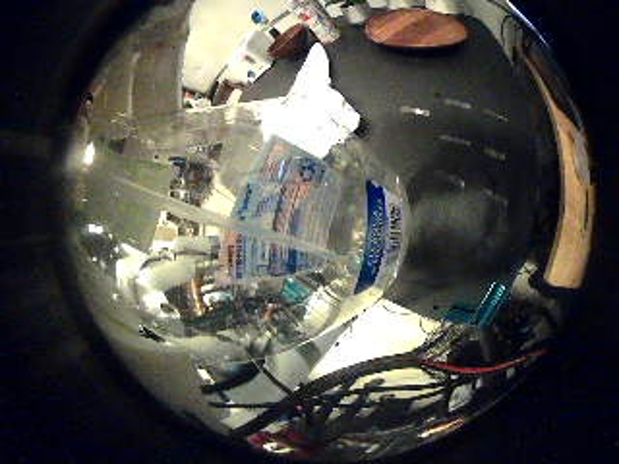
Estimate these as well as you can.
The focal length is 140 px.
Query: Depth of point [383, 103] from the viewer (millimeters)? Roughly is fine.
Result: Roughly 237 mm.
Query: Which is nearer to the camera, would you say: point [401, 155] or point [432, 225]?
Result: It looks like point [432, 225] is nearer.
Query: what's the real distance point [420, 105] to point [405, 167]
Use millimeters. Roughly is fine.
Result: roughly 121 mm
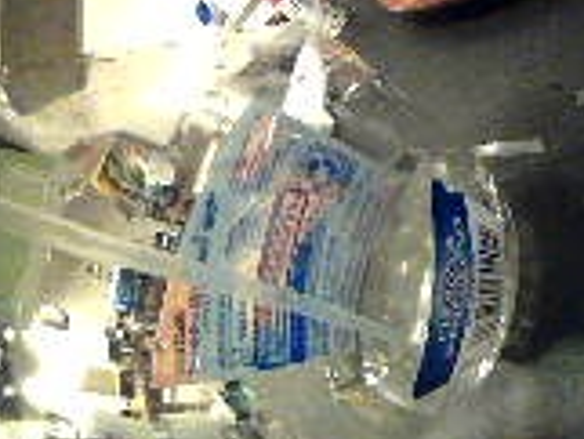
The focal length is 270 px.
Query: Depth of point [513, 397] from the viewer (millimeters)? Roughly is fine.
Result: Roughly 95 mm.
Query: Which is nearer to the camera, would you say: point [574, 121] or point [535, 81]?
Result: It looks like point [574, 121] is nearer.
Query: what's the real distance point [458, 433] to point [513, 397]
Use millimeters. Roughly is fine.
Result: roughly 42 mm
